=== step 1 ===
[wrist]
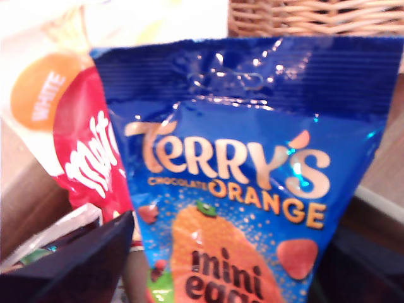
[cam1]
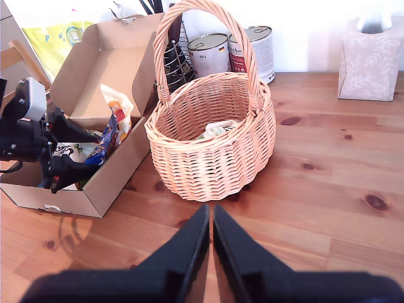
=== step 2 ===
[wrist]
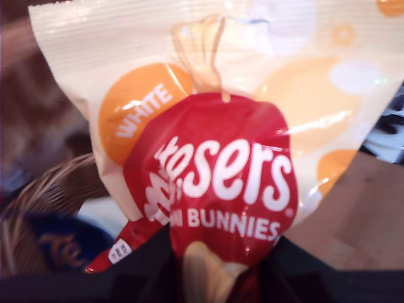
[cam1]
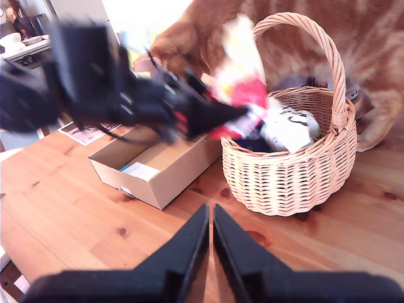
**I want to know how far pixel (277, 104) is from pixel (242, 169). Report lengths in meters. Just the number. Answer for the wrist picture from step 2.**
0.028

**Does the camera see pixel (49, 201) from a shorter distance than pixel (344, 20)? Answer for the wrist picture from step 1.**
nope

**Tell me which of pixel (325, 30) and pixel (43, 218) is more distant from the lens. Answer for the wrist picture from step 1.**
pixel (43, 218)

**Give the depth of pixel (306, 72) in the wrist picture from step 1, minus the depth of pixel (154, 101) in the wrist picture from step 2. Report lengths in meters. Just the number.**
-0.031

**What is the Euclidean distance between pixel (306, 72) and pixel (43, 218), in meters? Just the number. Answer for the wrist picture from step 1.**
0.206

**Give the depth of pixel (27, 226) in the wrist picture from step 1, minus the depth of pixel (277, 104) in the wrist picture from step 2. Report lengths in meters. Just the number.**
0.105

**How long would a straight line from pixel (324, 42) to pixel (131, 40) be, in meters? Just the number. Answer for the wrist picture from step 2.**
0.066

